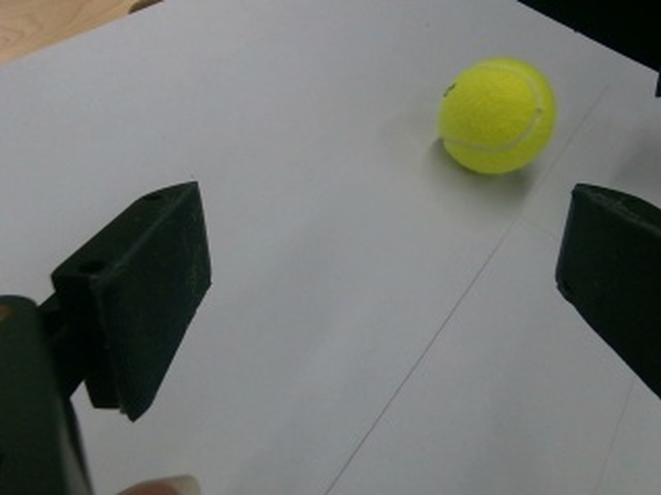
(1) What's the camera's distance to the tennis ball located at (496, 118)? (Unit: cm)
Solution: 23.9 cm from the camera.
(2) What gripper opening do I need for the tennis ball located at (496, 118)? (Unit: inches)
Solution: About 2.5 in.
